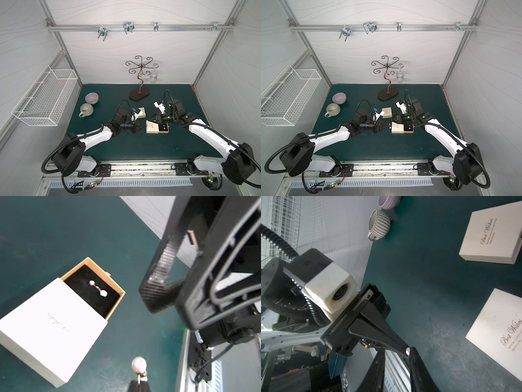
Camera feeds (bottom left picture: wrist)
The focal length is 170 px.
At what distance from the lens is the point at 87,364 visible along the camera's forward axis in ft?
0.761

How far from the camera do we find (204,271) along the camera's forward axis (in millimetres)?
70

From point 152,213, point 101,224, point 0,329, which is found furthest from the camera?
point 152,213

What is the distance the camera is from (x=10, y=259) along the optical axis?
0.796 ft

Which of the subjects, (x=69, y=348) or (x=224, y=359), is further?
(x=224, y=359)

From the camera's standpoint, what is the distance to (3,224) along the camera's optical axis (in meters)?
0.262

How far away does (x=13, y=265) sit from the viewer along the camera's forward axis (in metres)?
0.241

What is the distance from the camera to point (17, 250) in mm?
255

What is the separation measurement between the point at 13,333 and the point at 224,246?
0.195 m

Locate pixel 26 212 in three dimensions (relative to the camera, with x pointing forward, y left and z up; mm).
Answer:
(298, 178, 131)

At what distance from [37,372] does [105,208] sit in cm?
39.6

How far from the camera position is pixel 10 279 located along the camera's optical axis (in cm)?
22.9

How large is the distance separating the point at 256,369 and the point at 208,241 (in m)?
0.631

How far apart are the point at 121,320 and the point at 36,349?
0.149 m

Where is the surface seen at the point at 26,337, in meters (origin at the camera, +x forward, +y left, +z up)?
(0.175, 0.106, -0.042)

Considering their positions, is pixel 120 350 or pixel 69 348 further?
pixel 120 350

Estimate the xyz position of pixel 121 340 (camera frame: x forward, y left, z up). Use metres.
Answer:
(0.282, 0.014, -0.073)

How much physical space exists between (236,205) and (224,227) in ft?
0.034

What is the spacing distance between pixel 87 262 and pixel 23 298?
11.0 centimetres

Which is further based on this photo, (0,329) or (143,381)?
(0,329)

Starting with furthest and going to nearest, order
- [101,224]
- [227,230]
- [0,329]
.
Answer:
[101,224] > [0,329] > [227,230]

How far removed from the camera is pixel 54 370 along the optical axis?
0.574 feet

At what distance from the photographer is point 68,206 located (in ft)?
1.210
